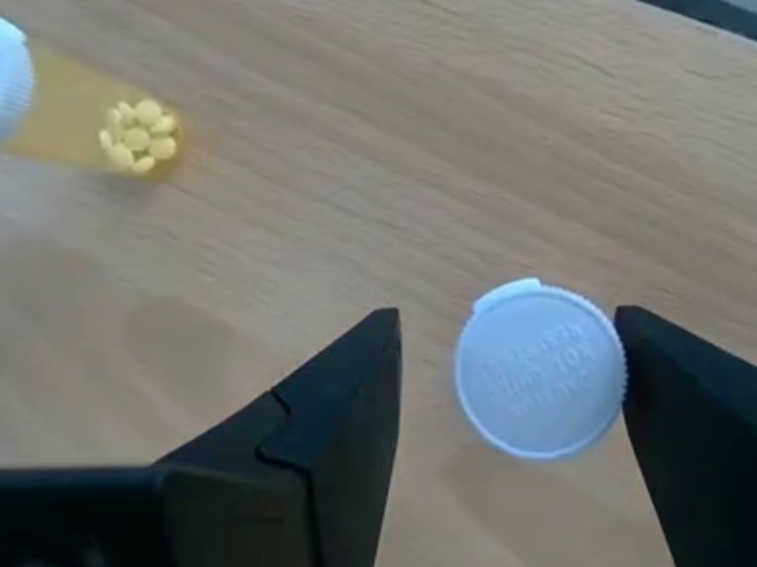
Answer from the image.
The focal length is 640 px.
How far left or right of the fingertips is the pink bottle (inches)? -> right 0.1 inches
